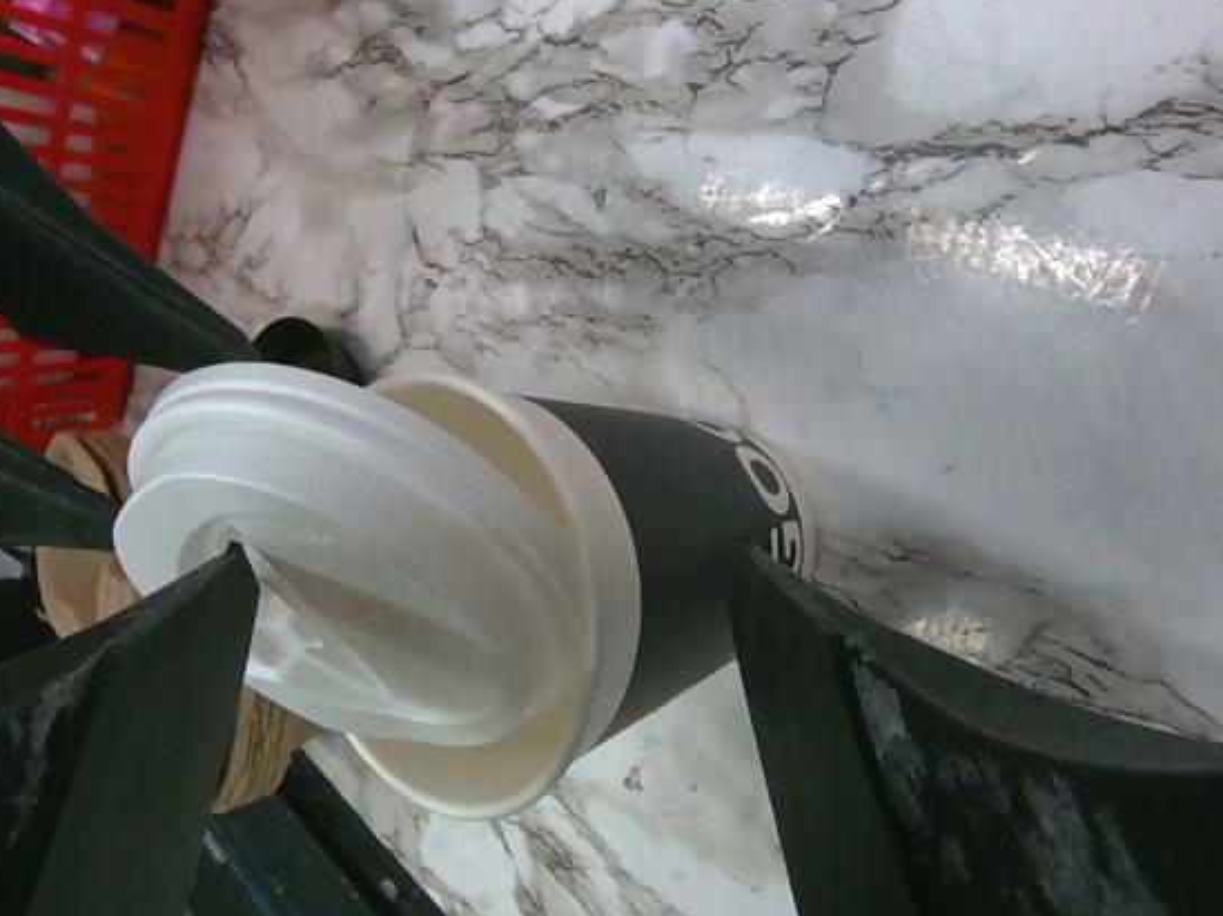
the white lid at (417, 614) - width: 3.2 inches.
